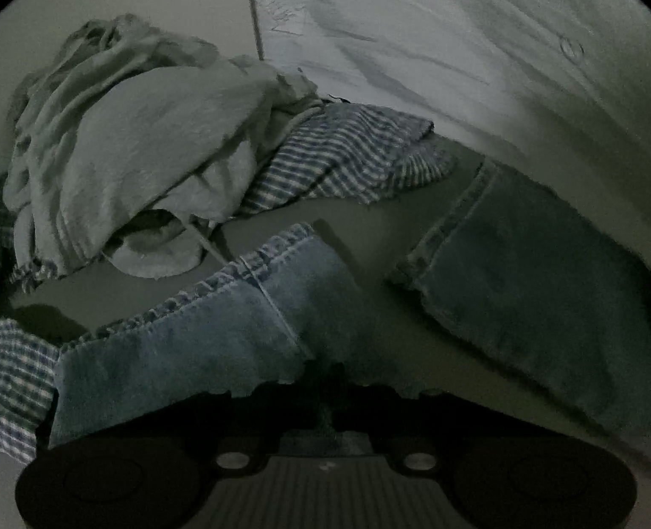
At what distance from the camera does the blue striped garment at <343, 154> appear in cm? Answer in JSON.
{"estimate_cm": 24.8}
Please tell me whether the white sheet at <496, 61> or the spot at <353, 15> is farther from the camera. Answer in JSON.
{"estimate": "spot at <353, 15>"}
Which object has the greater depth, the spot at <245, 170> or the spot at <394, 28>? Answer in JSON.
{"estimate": "spot at <394, 28>"}
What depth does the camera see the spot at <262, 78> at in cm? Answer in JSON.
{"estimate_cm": 22.7}
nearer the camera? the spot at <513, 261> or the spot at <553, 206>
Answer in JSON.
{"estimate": "spot at <513, 261>"}
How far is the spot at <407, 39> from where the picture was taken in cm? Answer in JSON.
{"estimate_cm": 29.0}
